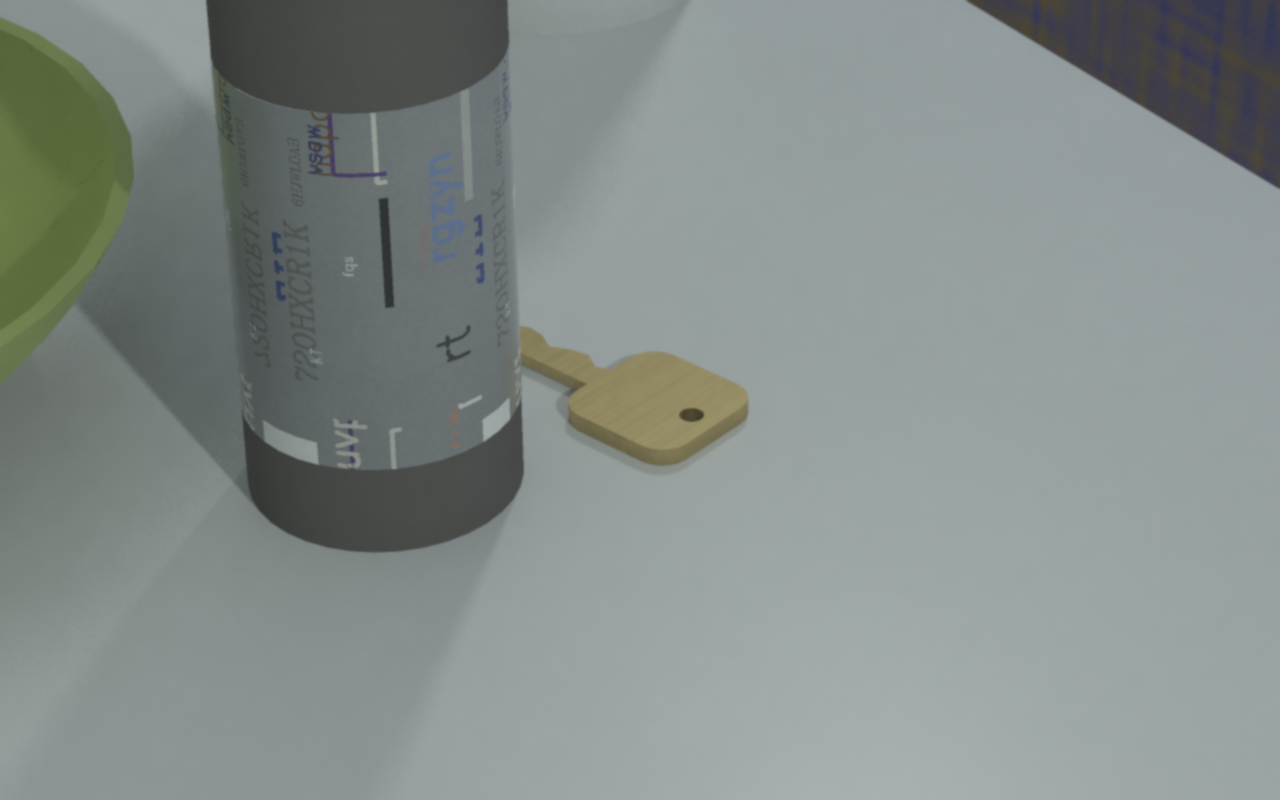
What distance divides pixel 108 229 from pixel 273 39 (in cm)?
6.7

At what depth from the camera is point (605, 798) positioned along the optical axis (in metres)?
0.475

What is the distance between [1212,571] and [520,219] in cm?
14.9

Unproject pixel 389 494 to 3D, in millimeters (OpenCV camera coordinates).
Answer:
(-37, 14, 518)

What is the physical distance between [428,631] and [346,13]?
0.302 feet

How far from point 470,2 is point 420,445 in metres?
0.070

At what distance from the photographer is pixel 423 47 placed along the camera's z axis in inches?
18.92

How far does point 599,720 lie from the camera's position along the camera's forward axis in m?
0.489

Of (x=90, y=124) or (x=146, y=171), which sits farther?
(x=146, y=171)

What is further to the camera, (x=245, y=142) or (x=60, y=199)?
(x=60, y=199)

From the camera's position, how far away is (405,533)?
522mm

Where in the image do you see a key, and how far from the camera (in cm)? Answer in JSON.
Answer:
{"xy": [642, 400], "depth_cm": 55.2}

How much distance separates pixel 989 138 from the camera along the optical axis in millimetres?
629

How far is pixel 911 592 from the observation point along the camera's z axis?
1.686 ft

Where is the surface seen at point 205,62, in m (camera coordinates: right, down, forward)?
(-0.082, -0.063, 0.657)

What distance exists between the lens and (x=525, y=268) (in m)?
0.593

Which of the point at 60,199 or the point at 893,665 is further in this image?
the point at 60,199

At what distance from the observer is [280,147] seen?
48.9 cm
